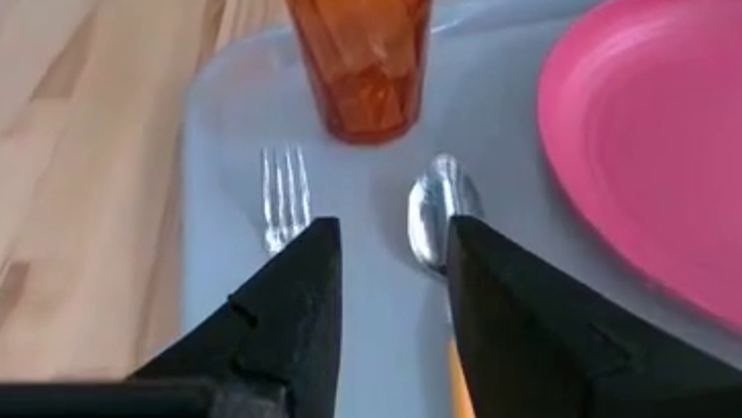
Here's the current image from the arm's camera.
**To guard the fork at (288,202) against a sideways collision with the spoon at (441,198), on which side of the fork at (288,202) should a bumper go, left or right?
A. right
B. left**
A.

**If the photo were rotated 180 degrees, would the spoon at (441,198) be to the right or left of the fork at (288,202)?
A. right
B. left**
B.

